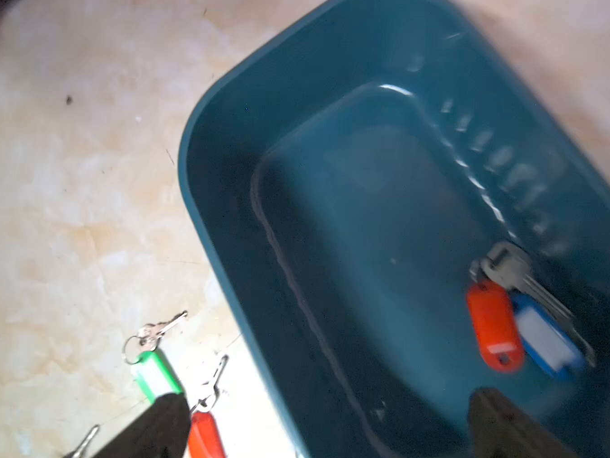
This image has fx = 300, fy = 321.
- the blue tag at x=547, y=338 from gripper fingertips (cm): 15
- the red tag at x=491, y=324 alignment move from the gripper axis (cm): 9 right / 3 down
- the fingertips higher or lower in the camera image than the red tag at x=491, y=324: lower
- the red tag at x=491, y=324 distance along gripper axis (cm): 7
